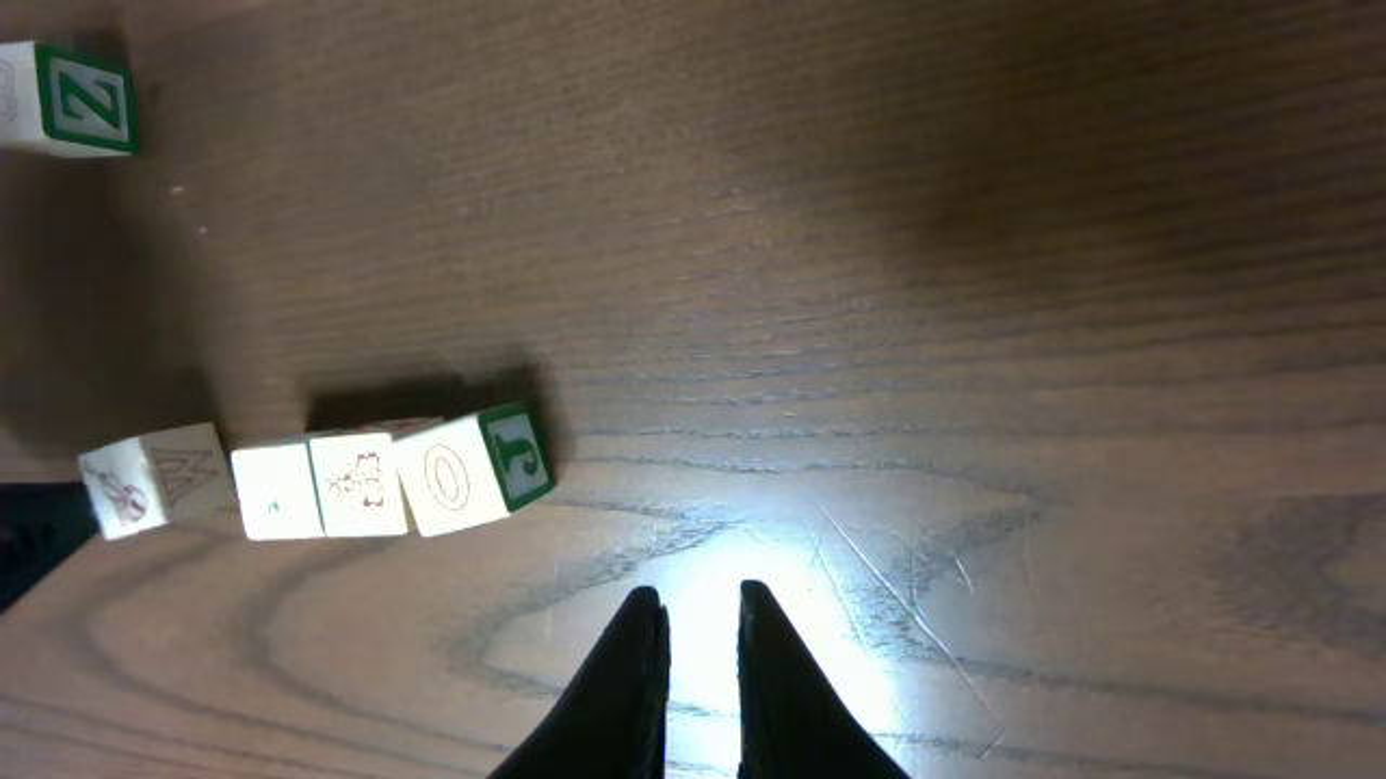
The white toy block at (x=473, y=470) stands 0.03 m high.
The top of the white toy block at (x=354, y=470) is 0.03 m above the table.
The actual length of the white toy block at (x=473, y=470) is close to 0.04 m.
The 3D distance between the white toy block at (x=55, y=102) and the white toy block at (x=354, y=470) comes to 0.16 m.
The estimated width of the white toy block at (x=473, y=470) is 0.03 m.
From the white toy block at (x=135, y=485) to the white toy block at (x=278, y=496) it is 0.07 m.
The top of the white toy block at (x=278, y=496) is 0.03 m above the table.
